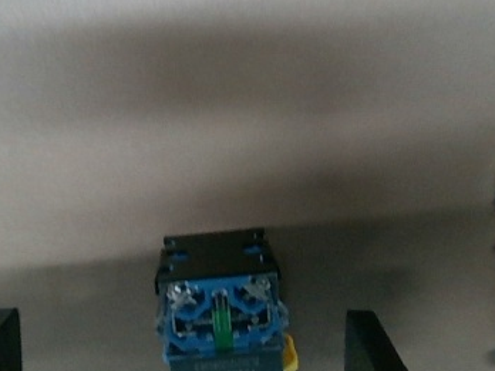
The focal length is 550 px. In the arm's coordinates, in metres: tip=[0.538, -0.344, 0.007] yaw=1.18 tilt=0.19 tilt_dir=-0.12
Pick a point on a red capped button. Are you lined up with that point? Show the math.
Red capped button: at (222, 329)
Where the gripper would land: (184, 322)
Error right in the picture ≈ 0.011 m
Error up in the picture ≈ 0.002 m
Picture right, in the arm's axes = (cos(yaw), sin(yaw)) = (cos(1.18), sin(1.18)) = (0.381, 0.925)
Picture up, in the arm's axes = (-sin(yaw), cos(yaw)) = (-0.925, 0.381)
Move = error right · picture right + error up · picture up = 0.011 · (0.381, 0.925) + 0.002 · (-0.925, 0.381) = (0.002, 0.011) m
Target = tip + move = (0.538, -0.344) + (0.002, 0.011) = (0.540, -0.333) m
Length of the move = √(0.002² + 0.011²) = 0.011 m
Lined up (within 0.02 m)? 0.011 < 0.02, so yes
